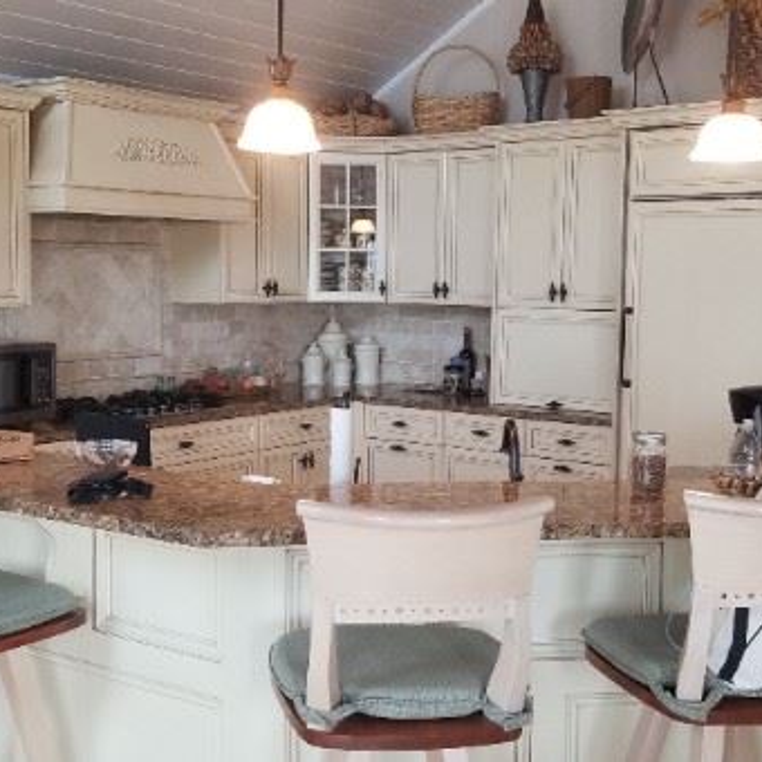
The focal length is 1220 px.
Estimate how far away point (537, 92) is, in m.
5.488
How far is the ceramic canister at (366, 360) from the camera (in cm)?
635.2
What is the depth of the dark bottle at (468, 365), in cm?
604.7
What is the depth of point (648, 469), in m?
2.834
